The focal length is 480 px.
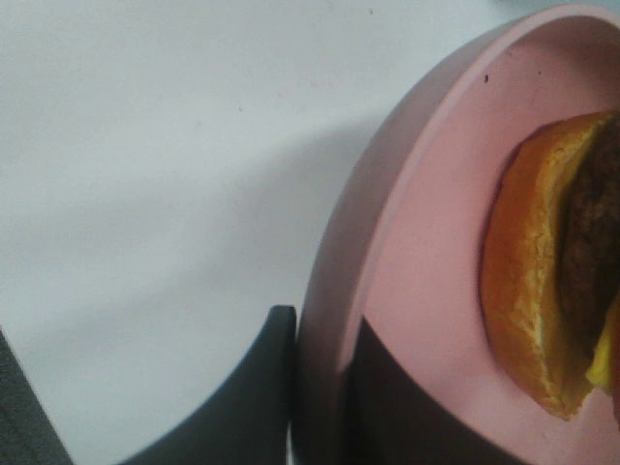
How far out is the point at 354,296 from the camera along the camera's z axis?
8.7 cm

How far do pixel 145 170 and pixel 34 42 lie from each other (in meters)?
0.069

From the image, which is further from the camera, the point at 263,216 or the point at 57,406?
the point at 263,216

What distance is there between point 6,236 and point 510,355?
0.659ft

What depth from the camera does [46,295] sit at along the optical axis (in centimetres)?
22.0

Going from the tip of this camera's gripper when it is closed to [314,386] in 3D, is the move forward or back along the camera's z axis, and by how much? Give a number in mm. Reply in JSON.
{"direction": "back", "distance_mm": 31}

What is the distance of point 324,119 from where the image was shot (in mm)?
287

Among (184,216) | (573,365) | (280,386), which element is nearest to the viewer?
(280,386)

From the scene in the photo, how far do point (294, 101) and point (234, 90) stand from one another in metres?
0.037

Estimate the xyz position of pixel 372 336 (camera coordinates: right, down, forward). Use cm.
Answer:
(1.3, 2.5, 9.9)

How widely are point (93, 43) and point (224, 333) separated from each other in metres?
0.162

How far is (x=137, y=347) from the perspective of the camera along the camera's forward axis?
0.248 metres

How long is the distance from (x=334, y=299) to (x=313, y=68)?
0.211 meters

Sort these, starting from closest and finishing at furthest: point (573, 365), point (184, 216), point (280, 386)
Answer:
point (280, 386), point (573, 365), point (184, 216)

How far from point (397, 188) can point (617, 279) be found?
0.081 m

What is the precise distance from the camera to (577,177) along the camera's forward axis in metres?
0.146

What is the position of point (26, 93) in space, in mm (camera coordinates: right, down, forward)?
(-117, -50, 203)

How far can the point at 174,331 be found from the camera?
25.8cm

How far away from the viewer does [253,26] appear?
0.252m

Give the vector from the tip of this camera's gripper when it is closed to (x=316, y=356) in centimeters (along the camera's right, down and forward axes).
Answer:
(0.1, -0.4, -3.0)

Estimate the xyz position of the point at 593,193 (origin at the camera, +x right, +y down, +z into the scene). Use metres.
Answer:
(0.081, -0.006, 0.139)

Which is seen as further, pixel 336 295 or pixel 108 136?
pixel 108 136

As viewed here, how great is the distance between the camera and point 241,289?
27.6cm

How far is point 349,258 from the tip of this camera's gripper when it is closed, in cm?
3.8

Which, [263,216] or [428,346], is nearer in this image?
[428,346]

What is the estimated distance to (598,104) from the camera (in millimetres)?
163

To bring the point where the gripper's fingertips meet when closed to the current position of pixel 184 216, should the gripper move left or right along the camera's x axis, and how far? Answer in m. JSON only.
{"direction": "left", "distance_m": 0.065}
